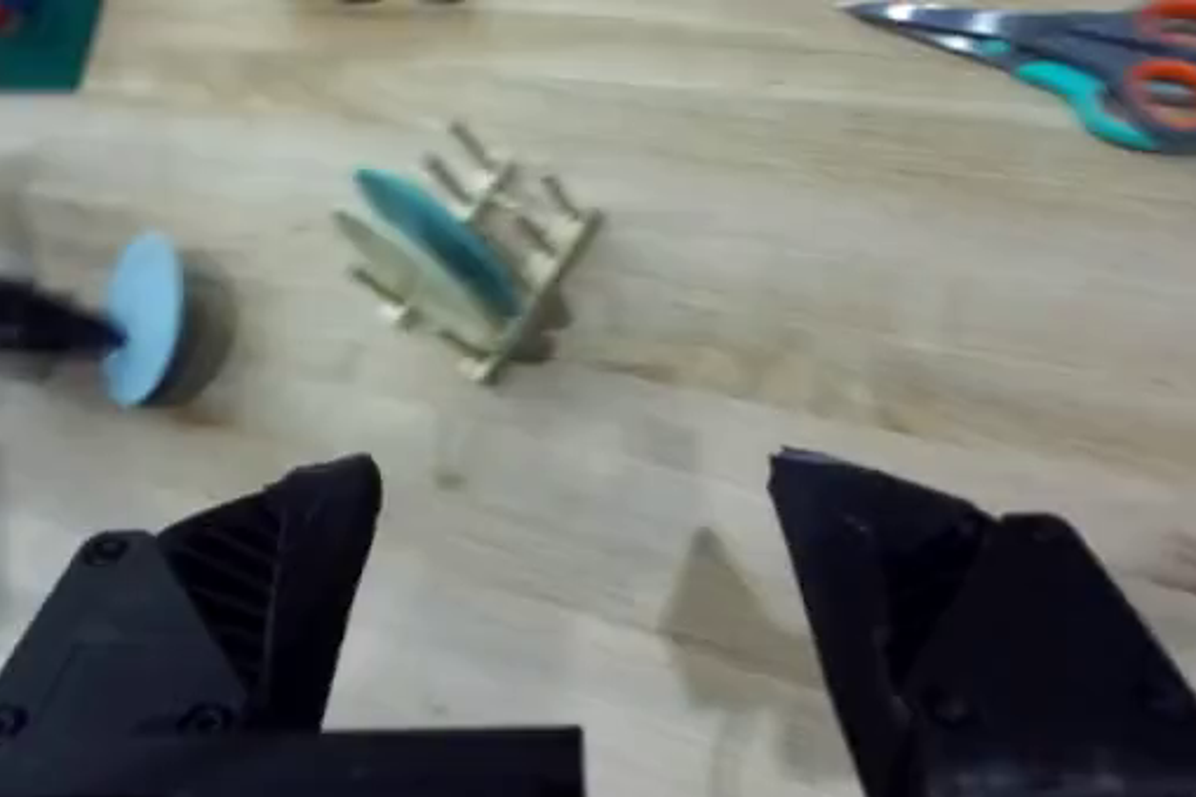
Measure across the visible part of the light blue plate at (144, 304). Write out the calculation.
Real size ≈ 11.3 cm
Edges: (141, 404), (149, 234)
Size in pixels = √((149 − 141)² + (404 − 234)²) = 170 px
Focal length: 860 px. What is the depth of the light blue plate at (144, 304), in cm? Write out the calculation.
Distance from the camera = focal length × real size ÷ size in pixels = 860 × 11.3 ÷ 170 = 57.2 cm
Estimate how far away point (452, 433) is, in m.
0.517
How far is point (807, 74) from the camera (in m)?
0.505
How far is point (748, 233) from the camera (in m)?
0.493
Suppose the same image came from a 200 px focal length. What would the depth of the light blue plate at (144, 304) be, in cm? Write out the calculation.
Distance from the camera = focal length × real size ÷ size in pixels = 200 × 11.3 ÷ 170 = 13.3 cm
